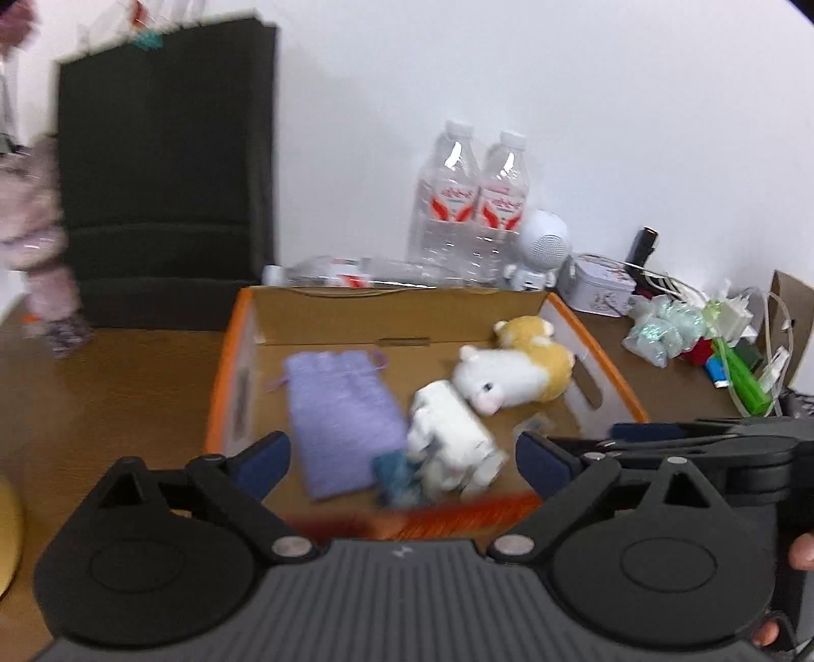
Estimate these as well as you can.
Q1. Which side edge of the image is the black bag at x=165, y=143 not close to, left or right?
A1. Right.

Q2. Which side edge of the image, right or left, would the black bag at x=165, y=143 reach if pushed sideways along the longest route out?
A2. Right.

